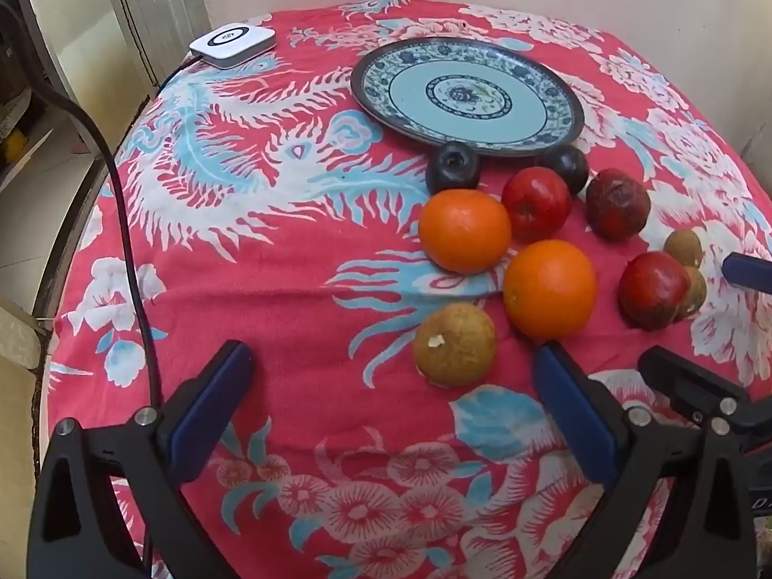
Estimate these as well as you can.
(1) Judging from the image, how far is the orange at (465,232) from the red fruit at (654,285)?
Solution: Somewhere around 8.0 centimetres.
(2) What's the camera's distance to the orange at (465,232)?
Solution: 11.2 centimetres.
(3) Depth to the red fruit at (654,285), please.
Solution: 10.1 centimetres from the camera.
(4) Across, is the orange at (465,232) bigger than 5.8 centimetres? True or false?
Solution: false
